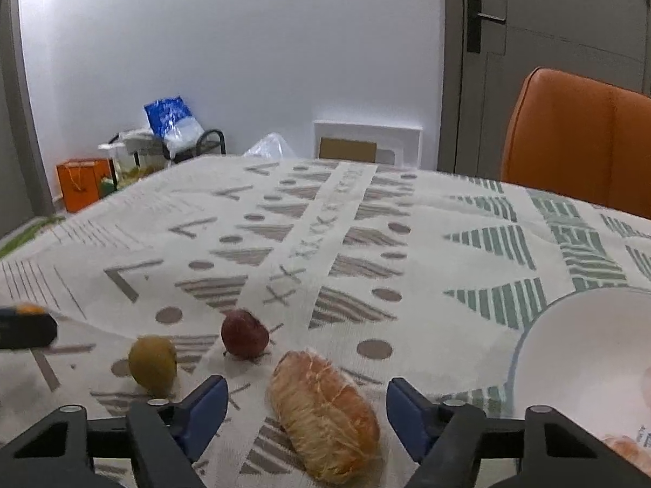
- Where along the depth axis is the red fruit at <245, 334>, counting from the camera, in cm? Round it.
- 20 centimetres.
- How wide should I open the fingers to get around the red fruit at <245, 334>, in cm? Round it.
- 3 centimetres.
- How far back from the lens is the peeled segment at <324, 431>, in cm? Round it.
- 15 centimetres.
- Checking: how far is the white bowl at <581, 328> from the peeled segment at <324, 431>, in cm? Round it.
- 14 centimetres.
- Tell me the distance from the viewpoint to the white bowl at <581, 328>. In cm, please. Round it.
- 17 centimetres.
